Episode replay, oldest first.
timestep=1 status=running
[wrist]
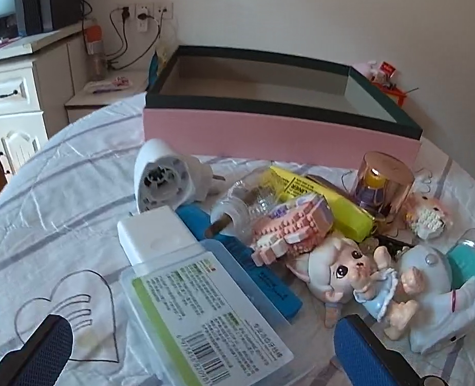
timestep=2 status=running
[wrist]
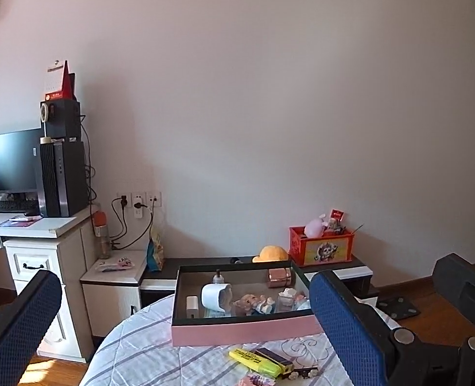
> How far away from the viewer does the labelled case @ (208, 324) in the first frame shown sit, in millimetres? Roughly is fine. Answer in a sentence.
The depth is 127 mm.
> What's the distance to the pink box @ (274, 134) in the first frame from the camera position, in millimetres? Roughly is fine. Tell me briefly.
Somewhere near 281 mm.
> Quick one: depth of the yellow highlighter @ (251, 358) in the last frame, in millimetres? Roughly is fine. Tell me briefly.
Depth: 413 mm.
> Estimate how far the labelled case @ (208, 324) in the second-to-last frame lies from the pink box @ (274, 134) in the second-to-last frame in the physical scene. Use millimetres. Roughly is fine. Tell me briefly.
Best guess: 194 mm.
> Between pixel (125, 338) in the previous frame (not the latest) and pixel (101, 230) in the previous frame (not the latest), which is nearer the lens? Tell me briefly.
Closer: pixel (125, 338) in the previous frame (not the latest)
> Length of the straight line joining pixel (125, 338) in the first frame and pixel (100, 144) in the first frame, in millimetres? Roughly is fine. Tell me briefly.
207 mm or so.
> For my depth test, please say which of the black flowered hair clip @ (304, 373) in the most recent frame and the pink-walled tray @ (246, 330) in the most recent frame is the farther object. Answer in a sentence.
The pink-walled tray is further away.
